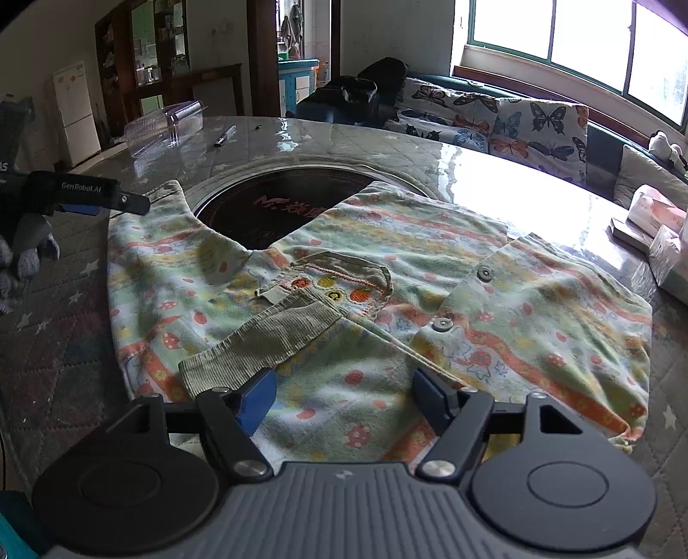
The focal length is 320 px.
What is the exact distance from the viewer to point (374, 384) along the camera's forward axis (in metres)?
0.15

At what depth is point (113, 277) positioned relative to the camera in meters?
0.23

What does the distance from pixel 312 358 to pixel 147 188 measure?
391mm

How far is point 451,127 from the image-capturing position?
4.935 ft

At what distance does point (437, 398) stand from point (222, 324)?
0.14 m

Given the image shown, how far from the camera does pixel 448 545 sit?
3.5 centimetres

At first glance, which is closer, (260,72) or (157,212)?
(157,212)

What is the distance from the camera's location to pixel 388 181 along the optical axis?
0.38 metres

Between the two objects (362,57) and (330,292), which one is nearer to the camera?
(330,292)

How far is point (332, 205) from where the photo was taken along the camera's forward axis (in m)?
0.33

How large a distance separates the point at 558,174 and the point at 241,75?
8.369ft

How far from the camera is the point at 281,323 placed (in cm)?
18.3

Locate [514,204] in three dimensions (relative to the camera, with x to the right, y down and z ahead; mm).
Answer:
(214, -116, 346)

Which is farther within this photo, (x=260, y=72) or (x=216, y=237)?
(x=260, y=72)

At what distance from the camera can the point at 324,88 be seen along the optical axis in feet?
4.52

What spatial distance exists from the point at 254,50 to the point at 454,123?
1794 millimetres

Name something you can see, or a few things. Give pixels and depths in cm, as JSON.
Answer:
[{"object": "corduroy collar", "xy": [262, 340], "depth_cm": 17.6}, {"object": "round table", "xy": [387, 146], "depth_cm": 47.2}, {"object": "dark induction cooktop", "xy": [267, 202], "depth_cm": 33.5}]

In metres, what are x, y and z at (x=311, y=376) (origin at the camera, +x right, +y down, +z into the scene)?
(-0.017, 0.041, 0.161)
